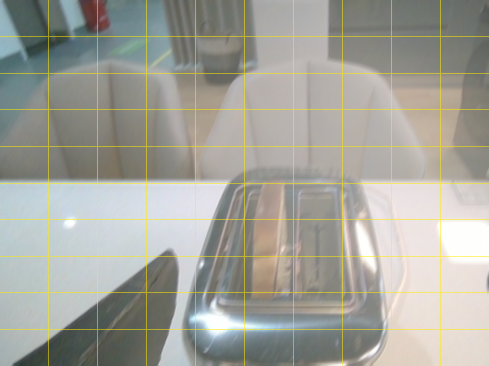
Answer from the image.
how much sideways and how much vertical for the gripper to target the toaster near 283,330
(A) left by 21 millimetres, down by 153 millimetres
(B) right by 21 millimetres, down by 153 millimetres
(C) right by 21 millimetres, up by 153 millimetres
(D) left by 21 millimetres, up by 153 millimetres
A
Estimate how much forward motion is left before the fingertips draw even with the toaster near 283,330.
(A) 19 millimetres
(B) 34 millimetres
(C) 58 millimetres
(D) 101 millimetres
D
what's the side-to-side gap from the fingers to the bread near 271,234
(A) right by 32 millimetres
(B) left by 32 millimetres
B
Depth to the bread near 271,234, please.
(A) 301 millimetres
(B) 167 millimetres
A
